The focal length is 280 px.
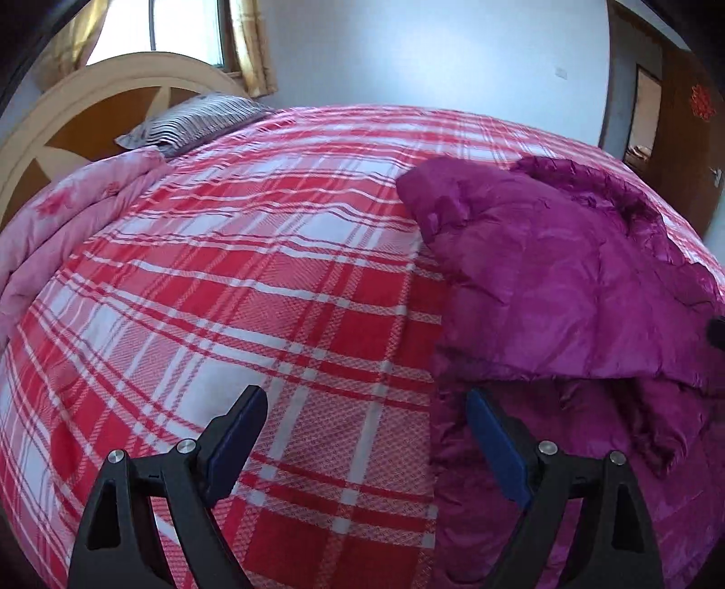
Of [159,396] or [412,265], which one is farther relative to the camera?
[412,265]

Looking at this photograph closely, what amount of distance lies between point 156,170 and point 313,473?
2.235ft

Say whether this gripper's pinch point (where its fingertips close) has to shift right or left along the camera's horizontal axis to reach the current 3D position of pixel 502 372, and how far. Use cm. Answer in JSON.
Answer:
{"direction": "right", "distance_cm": 5.6}

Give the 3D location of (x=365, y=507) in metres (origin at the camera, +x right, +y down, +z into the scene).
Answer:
(0.000, 0.080, 0.094)

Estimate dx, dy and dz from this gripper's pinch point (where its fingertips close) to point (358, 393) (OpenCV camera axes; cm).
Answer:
(-0.3, 0.4, 0.0)

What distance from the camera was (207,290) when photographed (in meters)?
0.184

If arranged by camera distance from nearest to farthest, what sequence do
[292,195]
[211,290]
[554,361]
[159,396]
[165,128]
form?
[554,361] → [159,396] → [211,290] → [292,195] → [165,128]

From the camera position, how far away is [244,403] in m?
0.090

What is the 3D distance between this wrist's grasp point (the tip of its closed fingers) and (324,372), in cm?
2.2

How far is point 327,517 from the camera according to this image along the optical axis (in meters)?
0.091

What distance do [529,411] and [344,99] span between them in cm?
220.9

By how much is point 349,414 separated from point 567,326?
4.14 inches

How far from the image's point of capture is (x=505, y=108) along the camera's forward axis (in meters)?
1.379

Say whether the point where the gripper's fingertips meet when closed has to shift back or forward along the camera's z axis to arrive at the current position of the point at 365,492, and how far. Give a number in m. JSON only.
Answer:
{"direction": "back", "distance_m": 0.032}

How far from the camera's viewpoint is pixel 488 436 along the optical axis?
8.3 centimetres

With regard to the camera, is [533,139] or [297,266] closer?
[297,266]

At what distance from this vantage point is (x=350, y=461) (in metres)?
0.107

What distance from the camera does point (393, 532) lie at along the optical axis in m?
0.087

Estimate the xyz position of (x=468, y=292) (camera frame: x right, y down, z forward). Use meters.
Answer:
(0.046, -0.009, 0.120)

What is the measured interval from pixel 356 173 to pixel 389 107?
2.853 feet

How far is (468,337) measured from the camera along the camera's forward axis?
0.112 meters

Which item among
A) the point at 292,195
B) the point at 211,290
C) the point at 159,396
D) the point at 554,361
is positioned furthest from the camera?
the point at 292,195

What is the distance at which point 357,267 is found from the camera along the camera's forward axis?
0.195m

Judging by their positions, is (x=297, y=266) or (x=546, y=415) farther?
(x=297, y=266)

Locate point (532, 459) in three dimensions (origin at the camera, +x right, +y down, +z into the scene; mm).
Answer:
(47, 42, 61)

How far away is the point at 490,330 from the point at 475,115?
113.5cm
